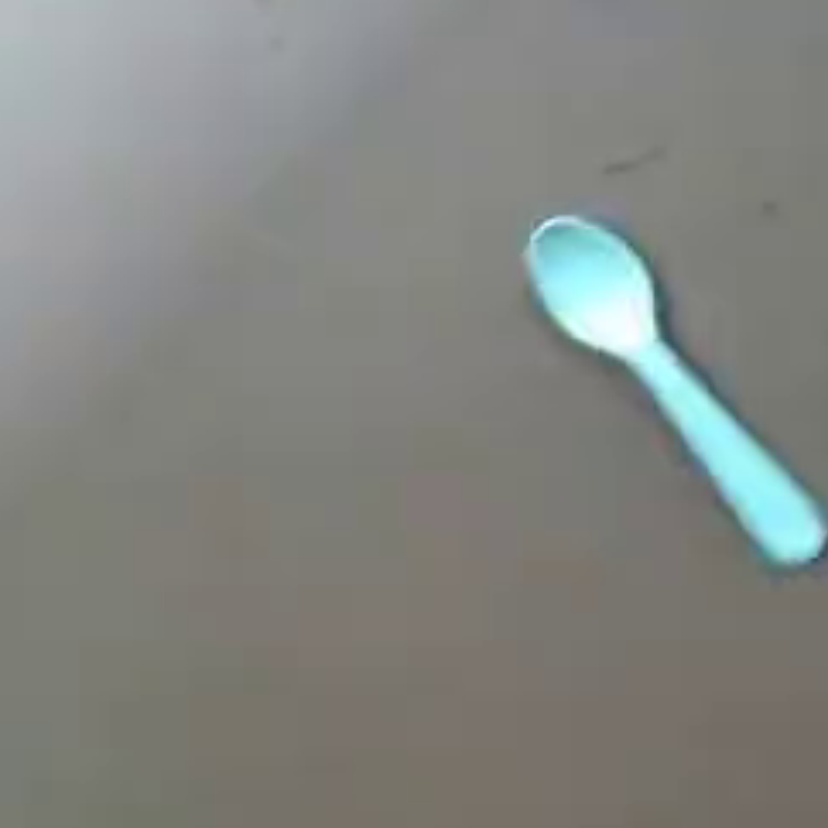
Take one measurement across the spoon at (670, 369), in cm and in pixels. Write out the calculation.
Actual span ≈ 15.5 cm
Edges: (539, 226), (827, 542)
Span in the image = √((827 - 539)² + (542 - 226)²) = 428 px
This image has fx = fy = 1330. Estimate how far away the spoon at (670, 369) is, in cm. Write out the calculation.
Distance from the camera = focal length × actual span / span in the image = 1330 × 15.5 / 428 = 48.2 cm
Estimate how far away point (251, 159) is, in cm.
45.8
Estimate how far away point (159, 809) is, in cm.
57.6
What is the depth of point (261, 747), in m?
0.555
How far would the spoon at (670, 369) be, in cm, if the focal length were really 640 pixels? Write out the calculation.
Distance from the camera = focal length × actual span / span in the image = 640 × 15.5 / 428 = 23.2 cm
